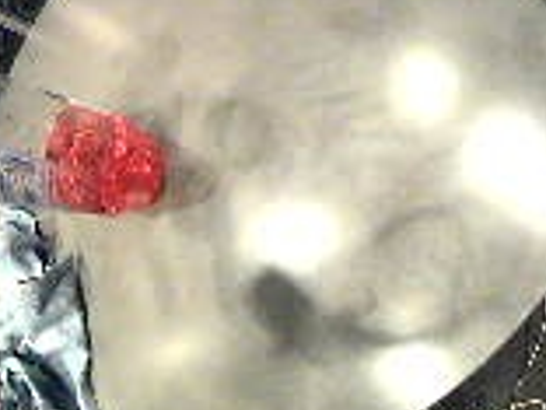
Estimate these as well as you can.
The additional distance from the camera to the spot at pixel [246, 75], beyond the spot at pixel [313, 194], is 23 millimetres.
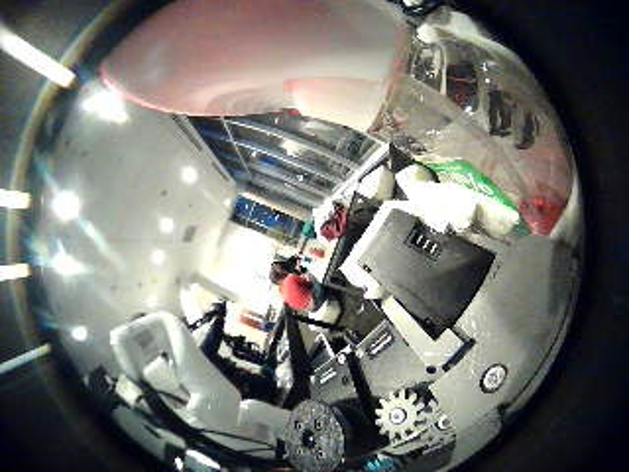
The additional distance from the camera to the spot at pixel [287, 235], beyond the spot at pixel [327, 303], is 4939 millimetres.
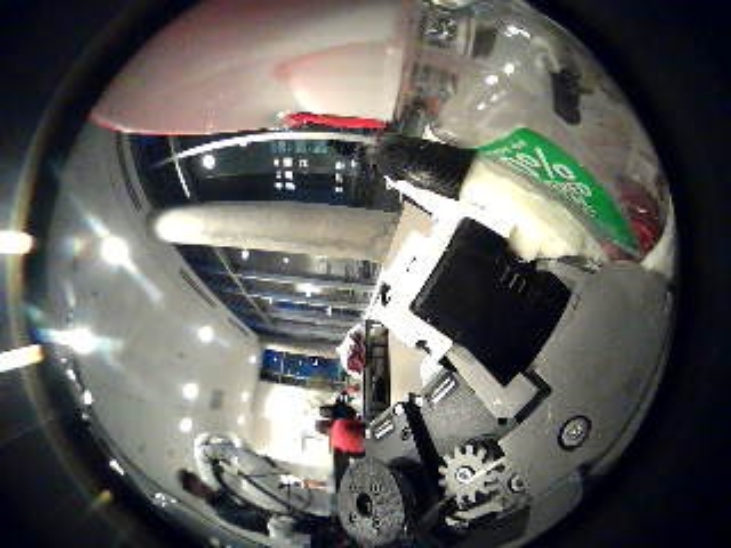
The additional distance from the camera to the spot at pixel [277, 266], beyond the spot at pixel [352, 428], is 2087 millimetres.
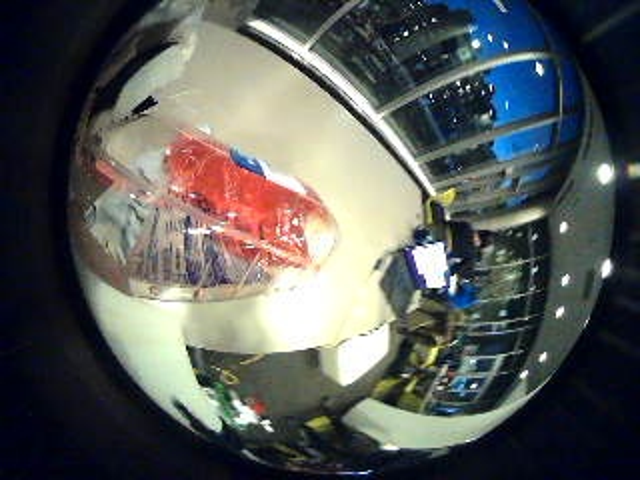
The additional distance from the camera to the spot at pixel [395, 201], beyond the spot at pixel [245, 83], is 516 millimetres.
